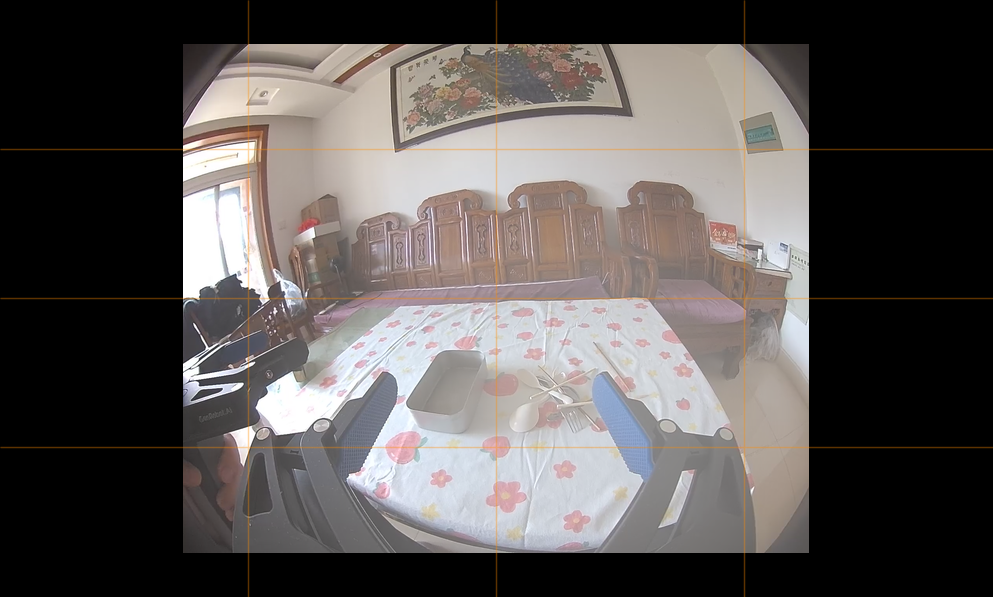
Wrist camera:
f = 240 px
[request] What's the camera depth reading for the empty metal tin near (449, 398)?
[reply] 49.7 centimeters
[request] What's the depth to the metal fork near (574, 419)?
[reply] 39.5 centimeters
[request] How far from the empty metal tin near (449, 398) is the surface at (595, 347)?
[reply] 39.2 centimeters
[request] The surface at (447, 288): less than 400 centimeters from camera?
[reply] yep
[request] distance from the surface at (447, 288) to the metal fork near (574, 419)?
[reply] 138.2 centimeters
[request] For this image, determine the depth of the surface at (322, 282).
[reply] 167.7 centimeters
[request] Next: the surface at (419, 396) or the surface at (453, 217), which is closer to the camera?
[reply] the surface at (419, 396)
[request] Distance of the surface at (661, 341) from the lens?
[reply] 55.5 centimeters
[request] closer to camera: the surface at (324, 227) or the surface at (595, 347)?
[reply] the surface at (595, 347)
